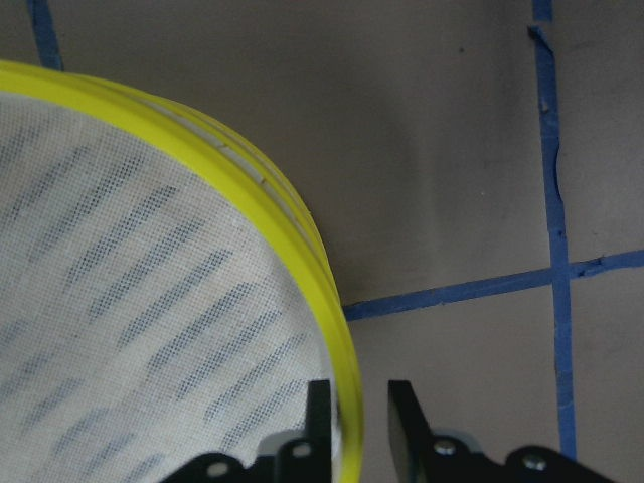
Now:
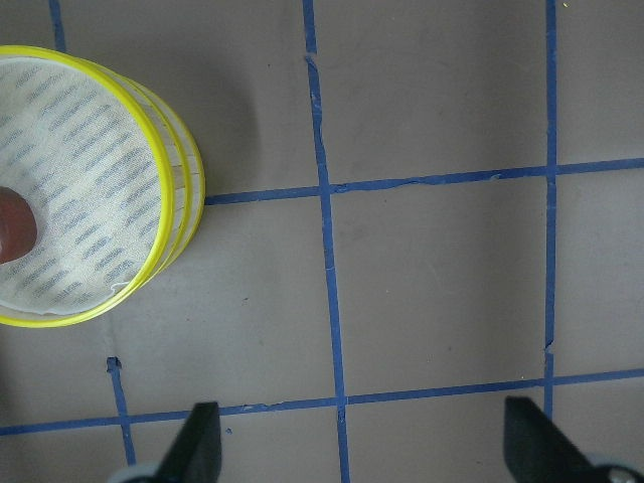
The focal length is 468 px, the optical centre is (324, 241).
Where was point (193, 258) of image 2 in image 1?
hidden
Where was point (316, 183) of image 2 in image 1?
[546, 264]
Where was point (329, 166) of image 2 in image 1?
[570, 231]
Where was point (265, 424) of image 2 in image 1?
out of view
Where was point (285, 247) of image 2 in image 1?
[487, 379]
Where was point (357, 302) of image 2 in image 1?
[609, 455]
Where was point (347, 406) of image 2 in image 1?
out of view
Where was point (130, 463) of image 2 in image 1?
out of view
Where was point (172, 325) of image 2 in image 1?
out of view
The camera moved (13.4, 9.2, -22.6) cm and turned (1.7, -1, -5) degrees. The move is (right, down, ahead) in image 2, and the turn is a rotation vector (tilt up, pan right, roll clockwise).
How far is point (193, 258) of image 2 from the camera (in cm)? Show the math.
In image 1: hidden, so can't triangulate
Depth by eye ≈ 49.6 cm
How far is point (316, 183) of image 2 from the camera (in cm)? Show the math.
In image 1: (546, 264)
Lens distortion: small
Without the rotation = (546, 264) rotated by (-1.7, 1, 5) degrees = (553, 298)
Shift in x = 553 - 316 = 237 px
Pixels from centre = 553 - 324 = 229 px
Depth = (focal length · move right - pixels from centre · move ahead) / shift = (468 · 13.4 - 229 · (-22.6)) / 237 = (6271.2 - (-5175.4)) / 237 = 11446.6 / 237 = 48.3 cm
